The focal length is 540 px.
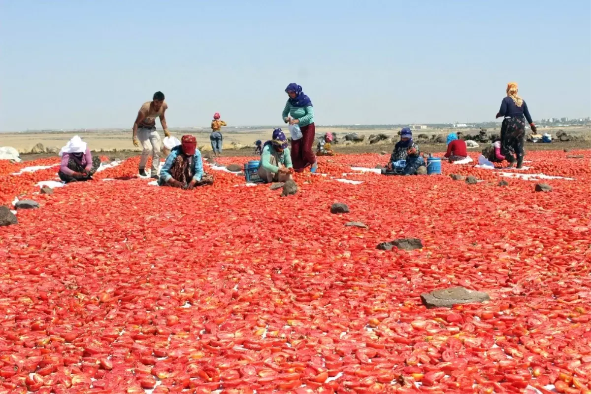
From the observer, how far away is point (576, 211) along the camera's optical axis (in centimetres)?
987

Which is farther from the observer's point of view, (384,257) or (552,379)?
(384,257)

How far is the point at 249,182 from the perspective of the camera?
15.4 metres

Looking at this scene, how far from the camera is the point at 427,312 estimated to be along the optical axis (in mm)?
5379

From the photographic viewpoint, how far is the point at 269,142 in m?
14.9

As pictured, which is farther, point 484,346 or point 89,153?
point 89,153

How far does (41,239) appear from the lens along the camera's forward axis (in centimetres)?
873

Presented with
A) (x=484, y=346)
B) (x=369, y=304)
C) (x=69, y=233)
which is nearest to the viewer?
(x=484, y=346)

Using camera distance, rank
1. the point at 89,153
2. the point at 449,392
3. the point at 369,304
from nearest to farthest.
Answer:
the point at 449,392, the point at 369,304, the point at 89,153

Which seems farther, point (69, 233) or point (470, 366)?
point (69, 233)

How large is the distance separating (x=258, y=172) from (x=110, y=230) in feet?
21.2

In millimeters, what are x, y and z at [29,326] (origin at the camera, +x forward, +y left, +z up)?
(5250, 2574, -1250)

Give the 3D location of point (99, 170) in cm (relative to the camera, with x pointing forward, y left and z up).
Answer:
(2103, 760, 101)

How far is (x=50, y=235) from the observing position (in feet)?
29.4

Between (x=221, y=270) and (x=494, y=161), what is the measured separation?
1651cm

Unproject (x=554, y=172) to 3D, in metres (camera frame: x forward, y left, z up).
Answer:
(17.53, -8.39, 0.80)

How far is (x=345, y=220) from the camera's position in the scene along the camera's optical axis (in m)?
9.91

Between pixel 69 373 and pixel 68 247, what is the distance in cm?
435

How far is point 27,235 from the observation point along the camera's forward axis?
29.7 feet

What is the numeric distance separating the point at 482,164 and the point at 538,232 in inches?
482

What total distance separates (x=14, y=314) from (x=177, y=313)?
5.54 feet

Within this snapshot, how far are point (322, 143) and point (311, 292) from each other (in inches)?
904

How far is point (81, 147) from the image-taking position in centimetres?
1573
